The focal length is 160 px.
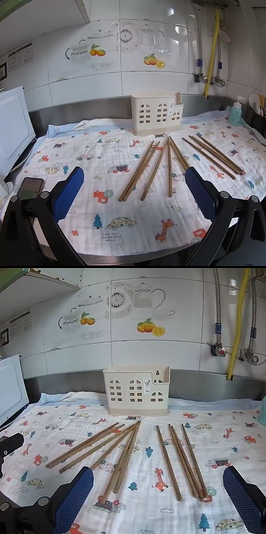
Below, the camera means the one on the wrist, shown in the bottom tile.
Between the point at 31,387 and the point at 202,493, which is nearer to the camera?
the point at 202,493

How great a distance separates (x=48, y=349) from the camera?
0.624 metres

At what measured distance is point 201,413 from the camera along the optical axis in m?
0.486

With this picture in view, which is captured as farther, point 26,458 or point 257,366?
point 257,366

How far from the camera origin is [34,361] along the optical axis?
659mm

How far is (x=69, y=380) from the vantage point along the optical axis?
0.642 meters

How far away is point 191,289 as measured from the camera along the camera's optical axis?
17.35 inches

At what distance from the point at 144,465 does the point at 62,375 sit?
53.1 centimetres

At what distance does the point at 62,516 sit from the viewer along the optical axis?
0.059 meters

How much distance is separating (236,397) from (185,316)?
0.370 meters

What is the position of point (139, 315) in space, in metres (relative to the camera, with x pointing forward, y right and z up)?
(0.518, 0.014, 0.309)

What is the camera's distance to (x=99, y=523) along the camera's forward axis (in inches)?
7.52

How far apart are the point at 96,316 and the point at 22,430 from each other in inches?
18.99

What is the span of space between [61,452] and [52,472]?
67mm

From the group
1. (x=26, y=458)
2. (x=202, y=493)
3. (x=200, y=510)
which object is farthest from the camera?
(x=26, y=458)

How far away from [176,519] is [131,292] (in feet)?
2.143

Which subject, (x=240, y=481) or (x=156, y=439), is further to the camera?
(x=156, y=439)

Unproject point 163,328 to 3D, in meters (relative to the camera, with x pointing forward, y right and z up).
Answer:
(0.522, 0.099, 0.263)

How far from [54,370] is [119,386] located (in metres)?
0.394

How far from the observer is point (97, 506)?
0.221 meters

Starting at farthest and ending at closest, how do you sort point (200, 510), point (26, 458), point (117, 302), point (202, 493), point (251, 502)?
point (117, 302), point (26, 458), point (202, 493), point (200, 510), point (251, 502)

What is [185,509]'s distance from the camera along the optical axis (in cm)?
20.3

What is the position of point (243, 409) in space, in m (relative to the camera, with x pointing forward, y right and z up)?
(0.497, 0.413, -0.019)
